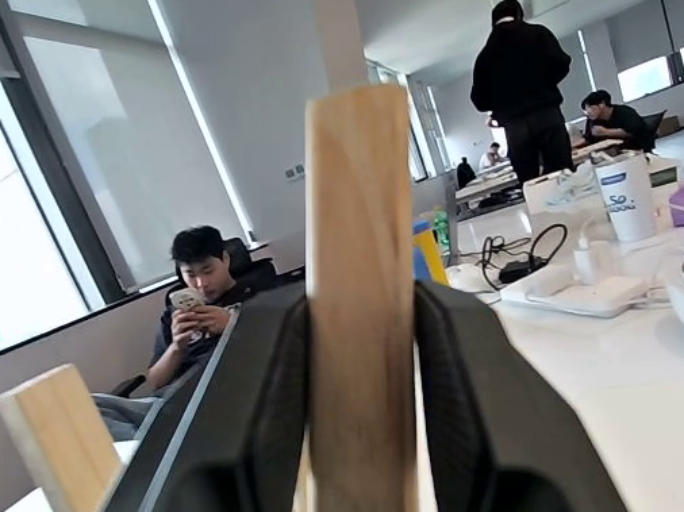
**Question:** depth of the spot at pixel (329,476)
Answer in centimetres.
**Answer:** Depth: 8.4 cm.

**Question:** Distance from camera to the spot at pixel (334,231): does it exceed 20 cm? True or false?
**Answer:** False.

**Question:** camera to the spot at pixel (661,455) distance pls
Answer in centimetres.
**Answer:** Around 30.2 cm.

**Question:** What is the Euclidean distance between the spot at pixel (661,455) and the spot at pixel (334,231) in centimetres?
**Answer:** Straight line: 36.6 cm.

